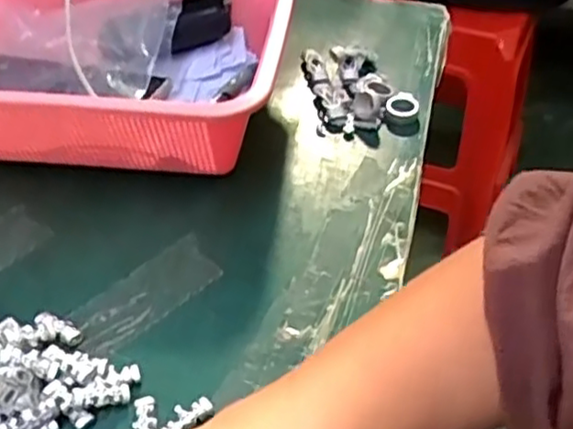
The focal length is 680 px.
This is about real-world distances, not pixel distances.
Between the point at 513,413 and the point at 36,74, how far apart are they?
40.1 centimetres

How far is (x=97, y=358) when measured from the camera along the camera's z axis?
0.376 metres

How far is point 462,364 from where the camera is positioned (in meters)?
0.304

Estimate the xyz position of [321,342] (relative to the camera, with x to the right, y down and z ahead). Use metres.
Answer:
(0.020, 0.075, 0.394)

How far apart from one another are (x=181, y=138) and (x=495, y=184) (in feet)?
3.334

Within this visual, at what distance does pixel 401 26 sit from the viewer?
0.634 metres

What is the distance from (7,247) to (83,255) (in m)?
0.050

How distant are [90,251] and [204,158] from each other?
10.0cm

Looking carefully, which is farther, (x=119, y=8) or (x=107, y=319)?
(x=119, y=8)

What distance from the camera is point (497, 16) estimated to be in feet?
3.720

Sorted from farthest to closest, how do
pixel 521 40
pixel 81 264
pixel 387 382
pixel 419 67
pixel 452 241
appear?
pixel 452 241 > pixel 521 40 > pixel 419 67 > pixel 81 264 > pixel 387 382

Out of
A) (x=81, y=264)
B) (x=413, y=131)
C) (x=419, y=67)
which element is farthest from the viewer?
(x=419, y=67)

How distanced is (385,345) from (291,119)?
11.07 inches

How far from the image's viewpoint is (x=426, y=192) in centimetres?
133.6

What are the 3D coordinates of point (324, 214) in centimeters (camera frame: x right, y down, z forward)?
(2.6, 0.1, 47.6)

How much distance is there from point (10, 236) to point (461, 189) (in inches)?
40.68

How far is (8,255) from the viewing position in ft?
1.462

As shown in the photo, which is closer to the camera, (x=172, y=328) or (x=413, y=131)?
(x=172, y=328)

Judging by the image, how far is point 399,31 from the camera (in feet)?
2.065

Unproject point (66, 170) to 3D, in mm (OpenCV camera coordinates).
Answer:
(-159, -31, 495)

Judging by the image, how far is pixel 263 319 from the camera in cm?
41.2

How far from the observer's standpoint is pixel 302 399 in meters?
0.283

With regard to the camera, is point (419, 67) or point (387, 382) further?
point (419, 67)
